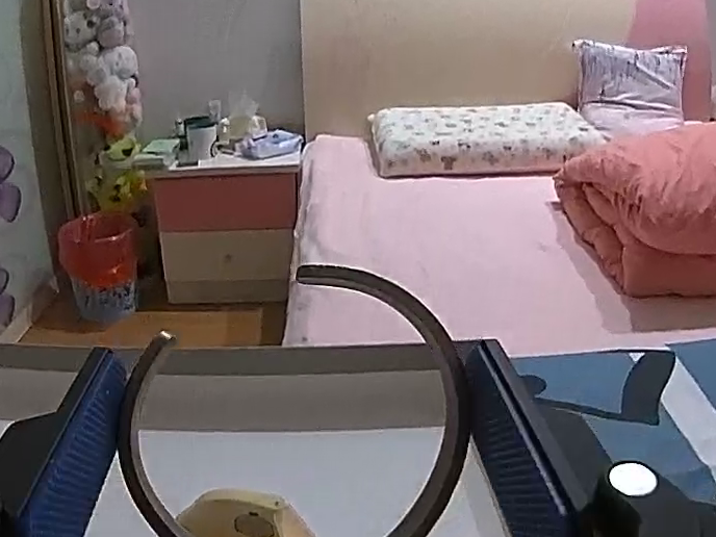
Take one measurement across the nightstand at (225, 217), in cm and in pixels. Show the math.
Actual size ≈ 45.7 cm
Endpoints: (223, 154), (229, 302)
Size in pixels = √((229 − 223)² + (302 − 154)²) = 148 px
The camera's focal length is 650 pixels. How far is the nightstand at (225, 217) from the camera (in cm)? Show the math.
Distance from the camera = focal length × actual size / size in pixels = 650 × 45.7 / 148 = 200.7 cm
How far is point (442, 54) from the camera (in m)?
1.993
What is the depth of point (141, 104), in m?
2.156
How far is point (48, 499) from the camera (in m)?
0.075
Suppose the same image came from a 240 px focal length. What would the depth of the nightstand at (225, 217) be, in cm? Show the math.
Distance from the camera = focal length × actual size / size in pixels = 240 × 45.7 / 148 = 74.1 cm
